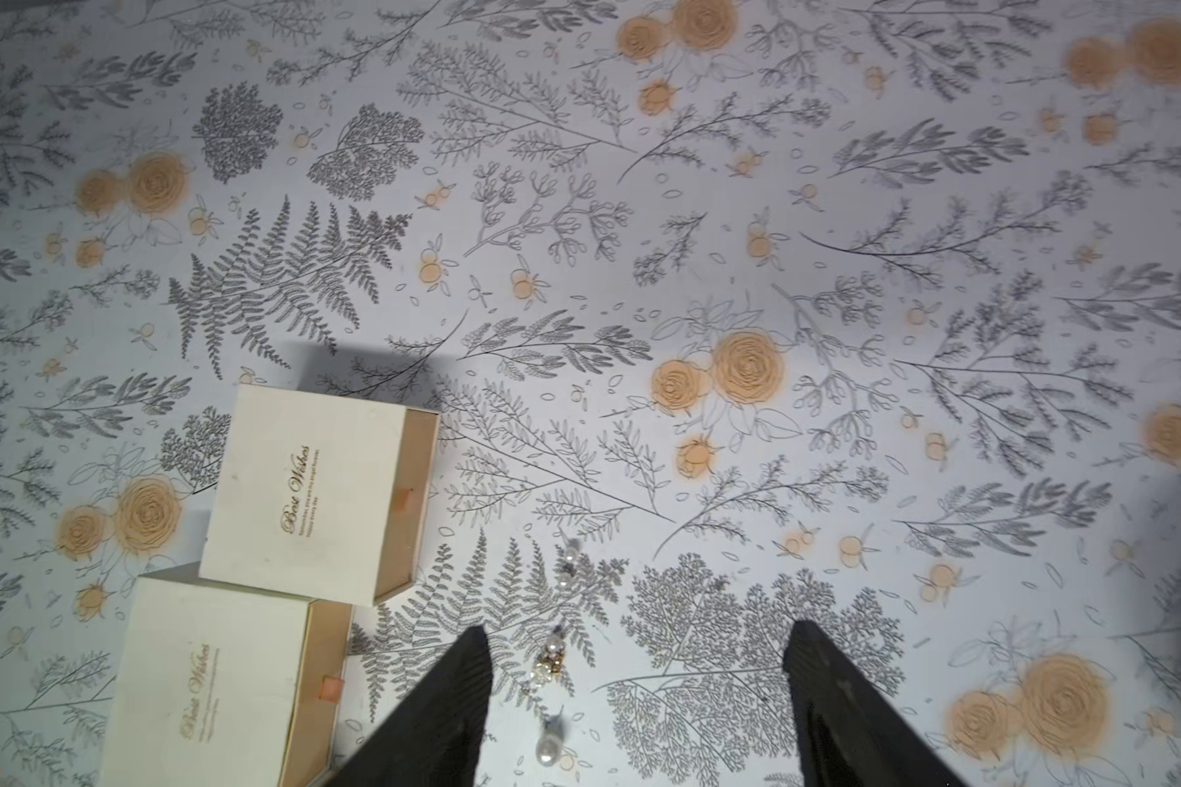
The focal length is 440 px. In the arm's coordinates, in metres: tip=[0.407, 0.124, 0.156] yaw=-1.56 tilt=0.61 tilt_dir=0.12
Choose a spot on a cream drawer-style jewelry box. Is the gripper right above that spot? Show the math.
Cream drawer-style jewelry box: at (321, 496)
Where the gripper would land: (658, 539)
Offset right in the picture ≈ -0.166 m
Offset up in the picture ≈ 0.021 m
Picture right, in the arm's axes = (cos(yaw), sin(yaw)) = (cos(-1.56), sin(-1.56)) = (0.011, -1.000)
Picture up, in the arm's axes = (-sin(yaw), cos(yaw)) = (1.000, 0.011)
Move = offset right · picture right + offset up · picture up = -0.166 · (0.011, -1.000) + 0.021 · (1.000, 0.011) = (0.019, 0.166) m
Target = tip + move = (0.407, 0.124) + (0.019, 0.166) = (0.426, 0.290) m
Length of the move = √(0.019² + 0.166²) = 0.167 m
Lined up (within 0.02 m)? 0.167 ≥ 0.02, so no
